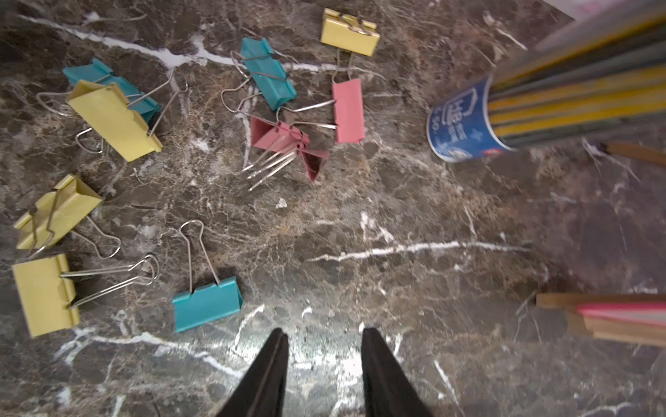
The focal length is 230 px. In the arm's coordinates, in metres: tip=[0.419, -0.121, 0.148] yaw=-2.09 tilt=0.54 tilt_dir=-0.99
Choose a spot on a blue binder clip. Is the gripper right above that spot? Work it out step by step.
Blue binder clip: at (213, 301)
Going straight down, the gripper lands at: (289, 265)
Gap right in the picture ≈ -0.064 m
Gap up in the picture ≈ -0.021 m
Picture right, in the arm's axes = (cos(yaw), sin(yaw)) = (cos(-2.09), sin(-2.09)) = (-0.496, -0.868)
Picture up, in the arm's axes = (-sin(yaw), cos(yaw)) = (0.868, -0.496)
Move = gap right × picture right + gap up × picture up = -0.064 × (-0.496, -0.868) + (-0.021) × (0.868, -0.496) = (0.014, 0.066) m
Target = tip + move = (0.419, -0.121) + (0.014, 0.066) = (0.433, -0.055) m
Distance to move = √(0.014² + 0.066²) = 0.067 m
Lined up (within 0.02 m)? 0.067 ≥ 0.02, so no
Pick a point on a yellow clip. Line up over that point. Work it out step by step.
Yellow clip: at (355, 37)
Going straight down, the gripper lands at: (289, 265)
Gap right in the picture ≈ 0.056 m
Gap up in the picture ≈ 0.196 m
Picture right, in the arm's axes = (cos(yaw), sin(yaw)) = (cos(-2.09), sin(-2.09)) = (-0.496, -0.868)
Picture up, in the arm's axes = (-sin(yaw), cos(yaw)) = (0.868, -0.496)
Move = gap right × picture right + gap up × picture up = 0.056 × (-0.496, -0.868) + 0.196 × (0.868, -0.496) = (0.142, -0.146) m
Target = tip + move = (0.419, -0.121) + (0.142, -0.146) = (0.561, -0.267) m
Distance to move = √(0.142² + (-0.146)²) = 0.204 m
Lined up to begin with (within 0.02 m)? 0.204 ≥ 0.02, so no
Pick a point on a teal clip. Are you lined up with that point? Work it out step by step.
Teal clip: at (264, 67)
Going straight down, the gripper lands at: (289, 265)
Gap right in the picture ≈ -0.022 m
Gap up in the picture ≈ 0.164 m
Picture right, in the arm's axes = (cos(yaw), sin(yaw)) = (cos(-2.09), sin(-2.09)) = (-0.496, -0.868)
Picture up, in the arm's axes = (-sin(yaw), cos(yaw)) = (0.868, -0.496)
Move = gap right × picture right + gap up × picture up = -0.022 × (-0.496, -0.868) + 0.164 × (0.868, -0.496) = (0.153, -0.062) m
Target = tip + move = (0.419, -0.121) + (0.153, -0.062) = (0.572, -0.183) m
Distance to move = √(0.153² + (-0.062)²) = 0.165 m
Lined up (within 0.02 m)? 0.165 ≥ 0.02, so no
